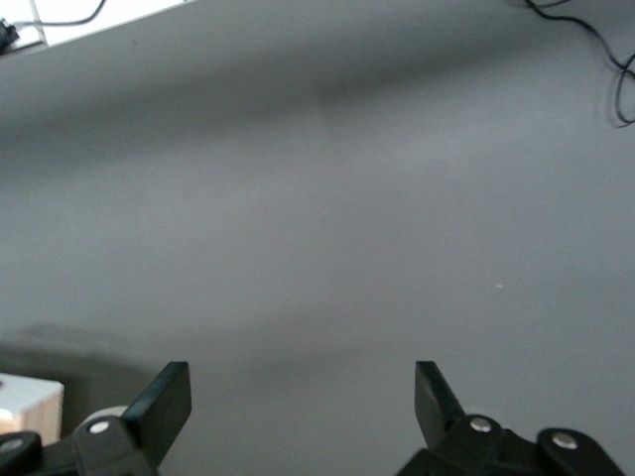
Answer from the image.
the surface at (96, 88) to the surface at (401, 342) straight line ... 23.9 in.
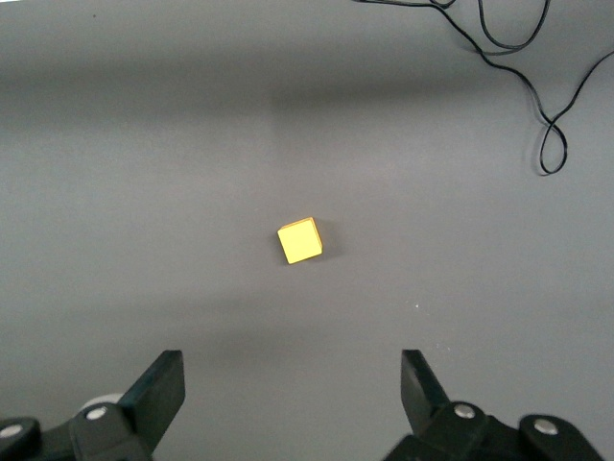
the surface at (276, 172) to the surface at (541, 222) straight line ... 16.0 in.
